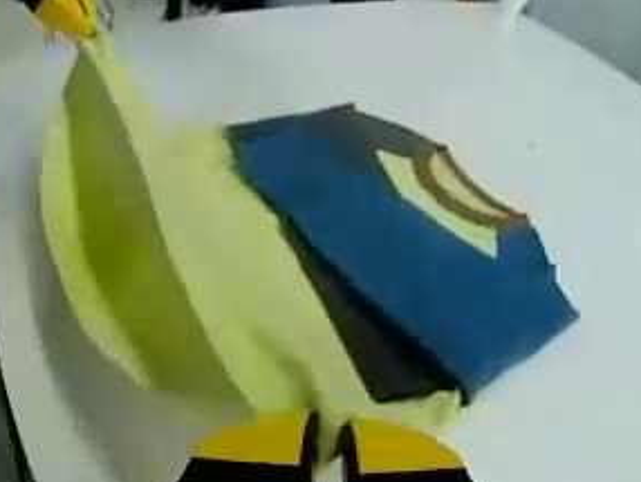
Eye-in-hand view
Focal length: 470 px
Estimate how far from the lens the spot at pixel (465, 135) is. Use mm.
535 mm.
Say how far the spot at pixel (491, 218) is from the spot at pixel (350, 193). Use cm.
13.6 cm.
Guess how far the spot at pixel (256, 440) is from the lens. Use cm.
9.3 cm.
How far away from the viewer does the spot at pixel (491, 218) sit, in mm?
426 mm.
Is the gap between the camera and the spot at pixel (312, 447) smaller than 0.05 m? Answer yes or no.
No.
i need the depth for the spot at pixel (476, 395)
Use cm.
30.0 cm.
